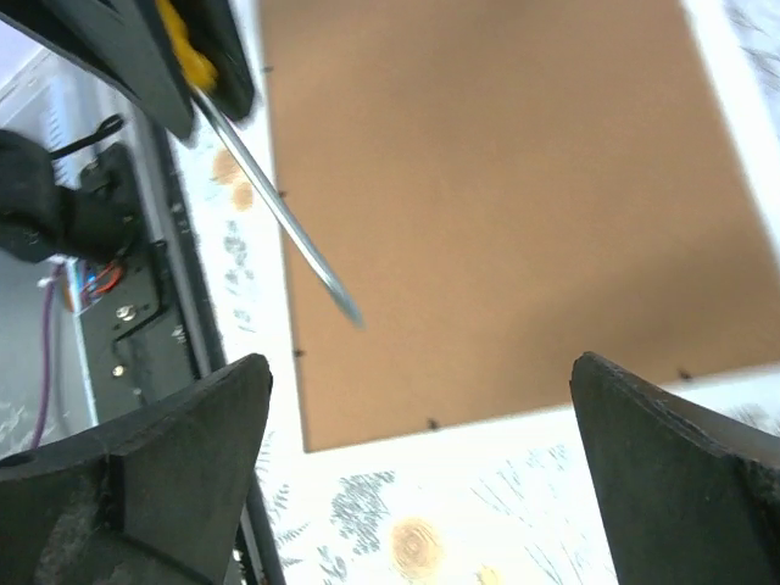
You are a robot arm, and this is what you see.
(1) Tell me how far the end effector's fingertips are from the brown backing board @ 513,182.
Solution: ~219 millimeters
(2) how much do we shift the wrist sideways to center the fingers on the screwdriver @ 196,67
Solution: 68 millimeters left
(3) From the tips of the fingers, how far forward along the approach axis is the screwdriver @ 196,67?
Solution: ~74 millimeters
